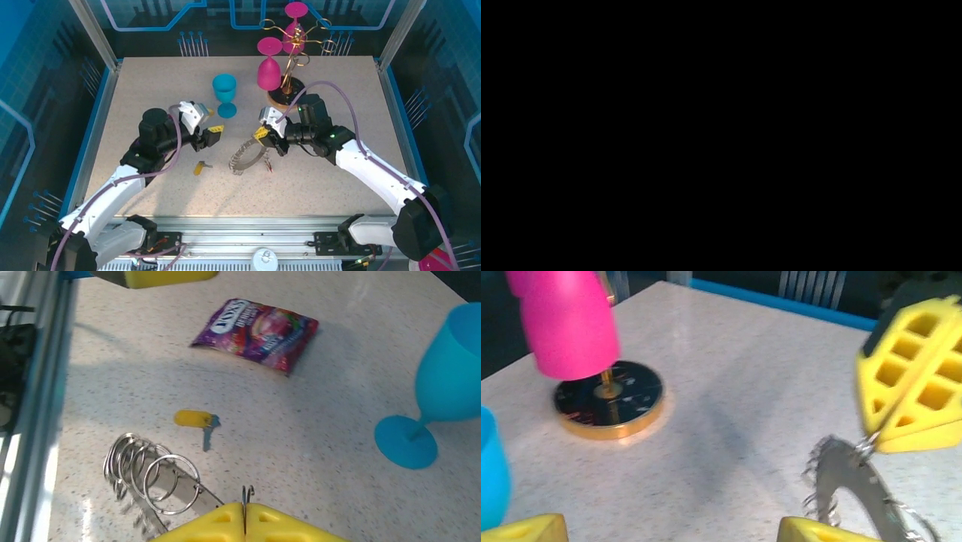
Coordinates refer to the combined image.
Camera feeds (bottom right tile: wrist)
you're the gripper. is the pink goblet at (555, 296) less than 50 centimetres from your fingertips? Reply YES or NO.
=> YES.
